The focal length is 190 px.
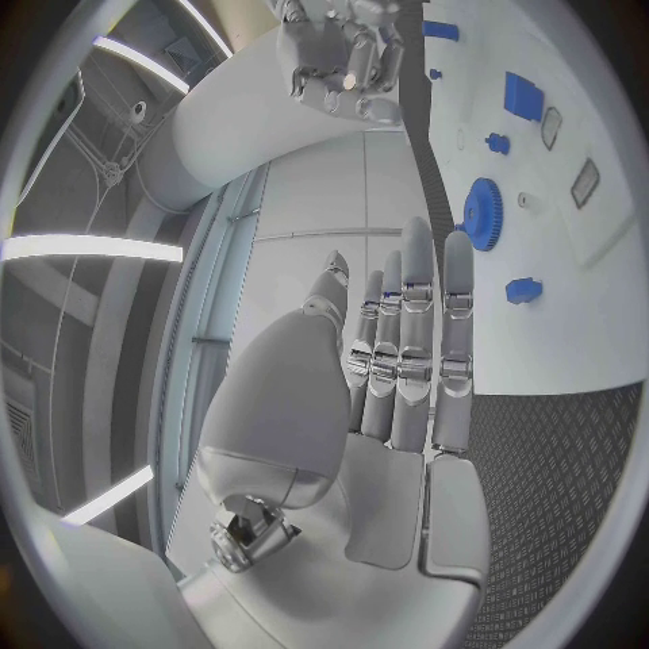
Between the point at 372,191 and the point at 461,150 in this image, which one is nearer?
the point at 461,150

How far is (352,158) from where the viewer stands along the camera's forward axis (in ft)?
3.81

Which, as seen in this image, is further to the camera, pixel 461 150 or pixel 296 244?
pixel 296 244

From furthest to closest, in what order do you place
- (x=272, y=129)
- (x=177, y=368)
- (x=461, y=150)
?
1. (x=177, y=368)
2. (x=272, y=129)
3. (x=461, y=150)

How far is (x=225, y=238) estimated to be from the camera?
1.83 metres

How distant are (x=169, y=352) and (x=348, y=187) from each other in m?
1.83

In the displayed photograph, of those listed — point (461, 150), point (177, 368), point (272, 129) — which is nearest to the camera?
point (461, 150)

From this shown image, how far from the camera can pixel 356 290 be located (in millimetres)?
949

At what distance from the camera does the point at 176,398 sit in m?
1.35

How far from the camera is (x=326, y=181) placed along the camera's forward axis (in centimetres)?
116.4

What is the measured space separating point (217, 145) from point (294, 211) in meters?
0.81

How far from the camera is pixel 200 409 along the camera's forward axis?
1458 mm

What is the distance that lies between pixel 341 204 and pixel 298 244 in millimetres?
349

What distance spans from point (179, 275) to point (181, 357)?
0.62 m

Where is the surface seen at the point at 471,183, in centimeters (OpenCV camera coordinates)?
(15.8, -12.5, 14.1)

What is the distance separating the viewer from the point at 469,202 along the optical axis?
0.429 ft

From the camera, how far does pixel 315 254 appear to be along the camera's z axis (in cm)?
106.7

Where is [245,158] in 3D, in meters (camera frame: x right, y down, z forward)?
(-0.670, -1.098, 1.192)

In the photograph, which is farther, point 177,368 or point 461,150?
point 177,368

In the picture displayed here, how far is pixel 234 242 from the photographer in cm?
176.0

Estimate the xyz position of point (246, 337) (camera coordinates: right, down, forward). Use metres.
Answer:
(-0.491, 0.058, 1.068)

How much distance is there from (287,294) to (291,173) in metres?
0.85

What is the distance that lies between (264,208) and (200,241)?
83.8 cm
